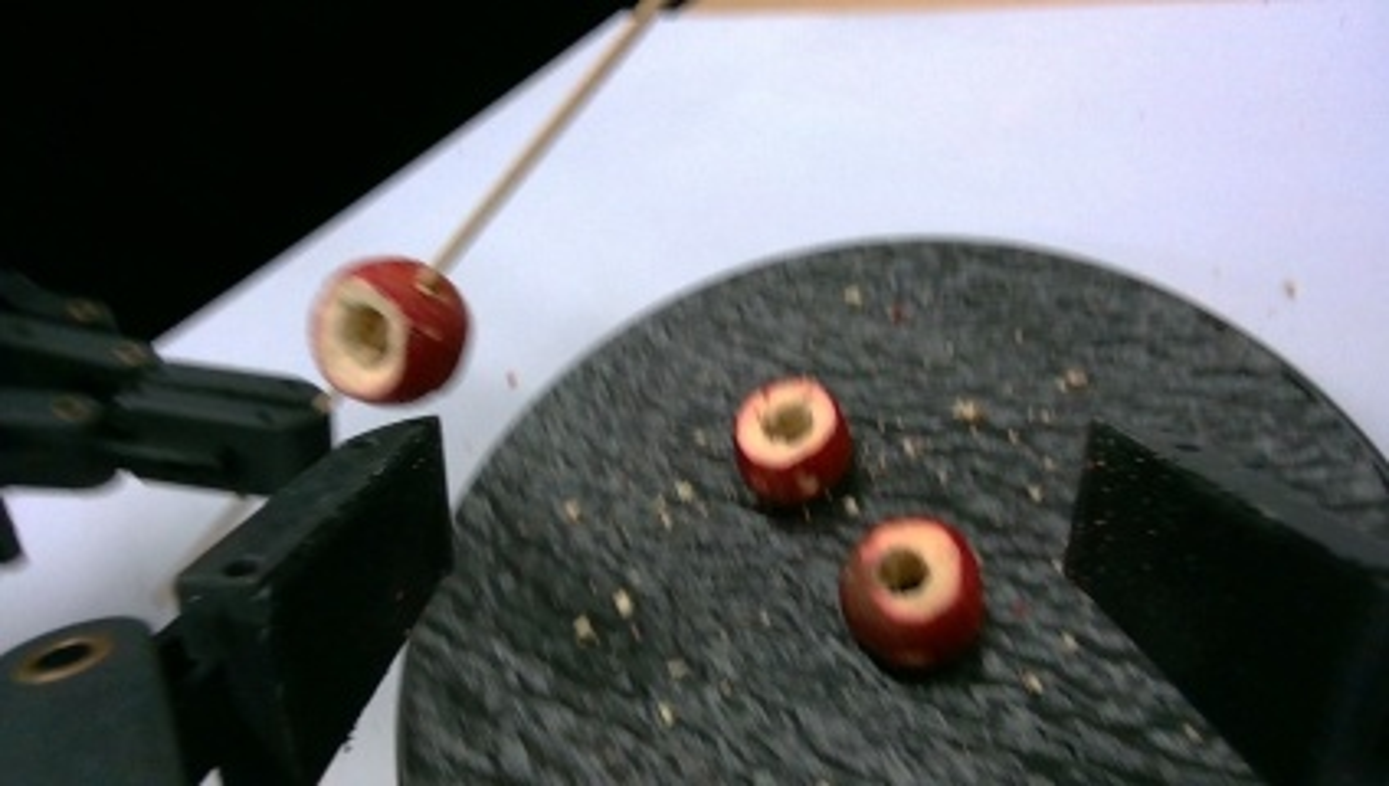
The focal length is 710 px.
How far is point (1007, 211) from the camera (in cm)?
24.3
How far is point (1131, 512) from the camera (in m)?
0.082
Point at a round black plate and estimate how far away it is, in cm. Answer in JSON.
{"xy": [722, 689], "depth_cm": 15.6}
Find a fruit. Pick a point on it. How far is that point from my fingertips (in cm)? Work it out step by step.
Where the fingertips would meet: at (749, 433), depth: about 11.2 cm
Fruit: at (388, 329), depth: about 14.4 cm
Forward = object depth - fingertip depth = 14.4 - 11.2 = 3.2 cm
Right of the fingertips: about -7.0 cm
Down from the fingertips: about -1.9 cm
Total distance = sqrt(forward^2 + right^2 + down^2) = sqrt(3.2^2 + (-7.0)^2 + (-1.9)^2) = 7.9 cm
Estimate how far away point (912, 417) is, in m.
0.186
